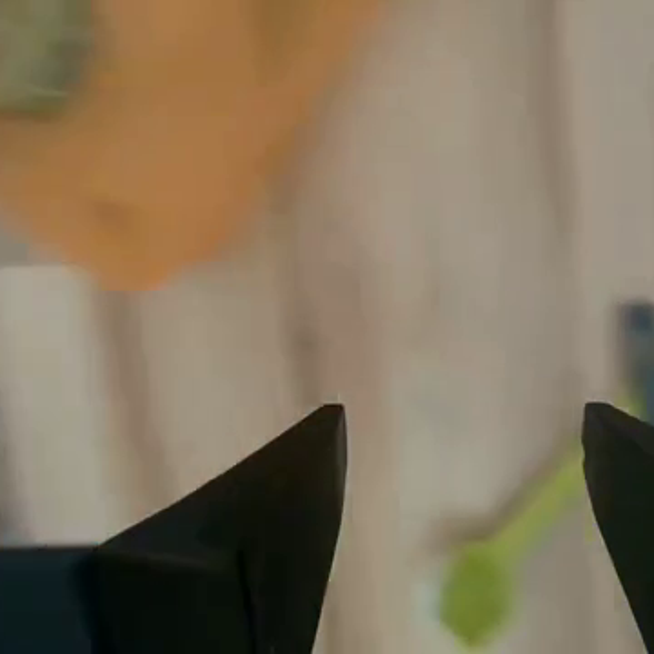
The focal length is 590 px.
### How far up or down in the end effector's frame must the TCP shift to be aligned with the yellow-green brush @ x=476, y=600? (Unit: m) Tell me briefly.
Move 0.17 m down.

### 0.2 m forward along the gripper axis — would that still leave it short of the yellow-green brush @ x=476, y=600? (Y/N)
N

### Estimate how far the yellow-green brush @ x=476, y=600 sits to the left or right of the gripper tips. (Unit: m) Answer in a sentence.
I need to move sideways to line up with the yellow-green brush @ x=476, y=600, and the move is 0.02 m right.

